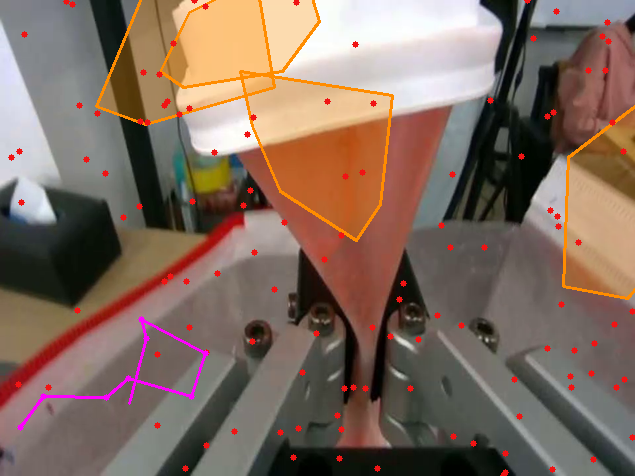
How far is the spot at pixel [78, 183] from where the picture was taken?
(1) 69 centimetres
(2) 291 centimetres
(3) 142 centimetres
1

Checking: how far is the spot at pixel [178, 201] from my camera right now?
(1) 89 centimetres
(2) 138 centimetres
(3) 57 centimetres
1

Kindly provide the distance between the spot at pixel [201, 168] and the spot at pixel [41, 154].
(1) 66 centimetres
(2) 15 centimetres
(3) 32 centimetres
3

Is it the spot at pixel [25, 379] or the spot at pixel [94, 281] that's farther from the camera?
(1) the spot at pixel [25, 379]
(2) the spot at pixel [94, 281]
2

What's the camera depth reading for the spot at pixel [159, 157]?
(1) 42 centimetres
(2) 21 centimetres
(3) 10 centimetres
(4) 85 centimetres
4

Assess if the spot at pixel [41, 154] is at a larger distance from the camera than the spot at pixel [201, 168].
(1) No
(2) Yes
1

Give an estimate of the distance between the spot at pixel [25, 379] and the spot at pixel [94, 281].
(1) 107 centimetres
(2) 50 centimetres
2

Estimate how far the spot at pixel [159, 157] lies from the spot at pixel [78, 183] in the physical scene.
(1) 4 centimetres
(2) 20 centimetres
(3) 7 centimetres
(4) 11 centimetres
2

